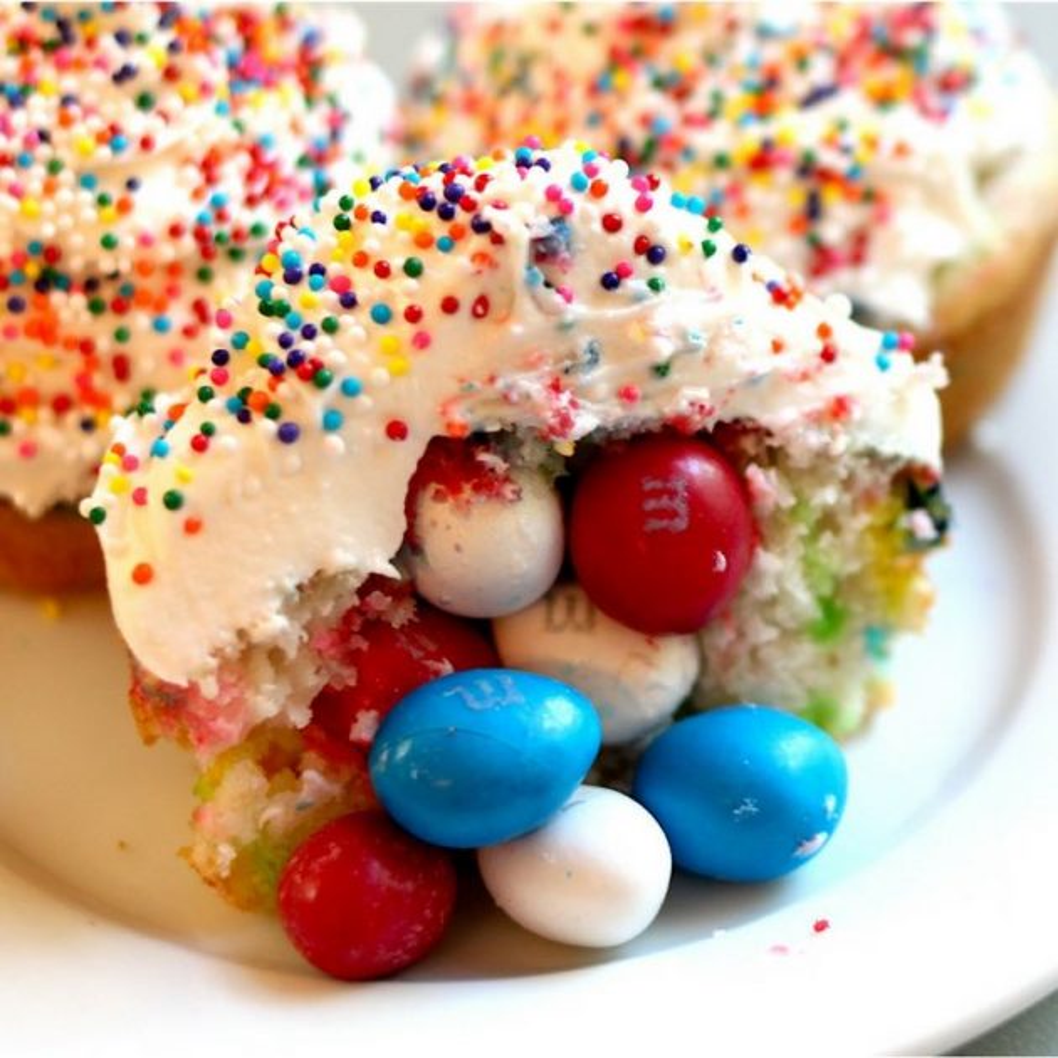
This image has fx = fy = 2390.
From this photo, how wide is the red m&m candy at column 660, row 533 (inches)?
0.5 inches
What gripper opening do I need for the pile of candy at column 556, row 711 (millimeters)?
47 millimeters
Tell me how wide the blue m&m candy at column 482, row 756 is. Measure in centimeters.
1.3 centimeters
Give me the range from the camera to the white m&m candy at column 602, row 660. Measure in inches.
7.2 inches
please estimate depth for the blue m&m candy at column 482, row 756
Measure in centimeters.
16.9 centimeters
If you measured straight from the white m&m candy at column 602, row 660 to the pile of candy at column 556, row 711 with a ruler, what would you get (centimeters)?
1.2 centimeters
